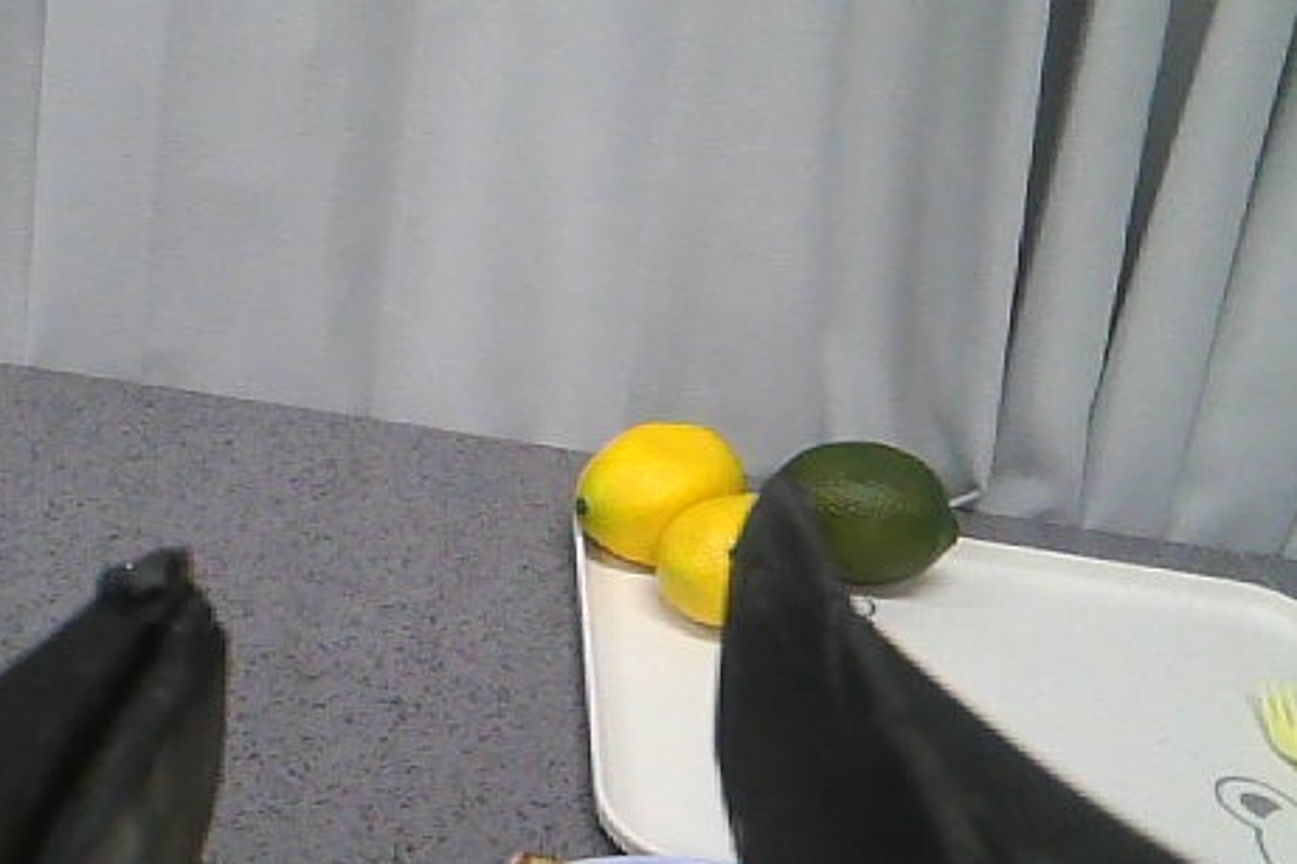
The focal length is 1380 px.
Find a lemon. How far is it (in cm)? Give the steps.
Location: (659, 468)
Edge pixels: (590, 533), (716, 434)
Span in pixels = sqrt((716 - 590)^2 + (533 - 434)^2) = 160 px
Physical span ≈ 7.6 cm
Distance = focal length * physical span / span in pixels = 1380 * 7.6 / 160 = 65.5 cm
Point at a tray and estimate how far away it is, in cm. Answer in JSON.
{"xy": [1123, 671], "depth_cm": 63.7}
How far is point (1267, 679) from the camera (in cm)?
65.0
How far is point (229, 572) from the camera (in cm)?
59.3
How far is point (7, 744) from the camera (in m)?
0.08
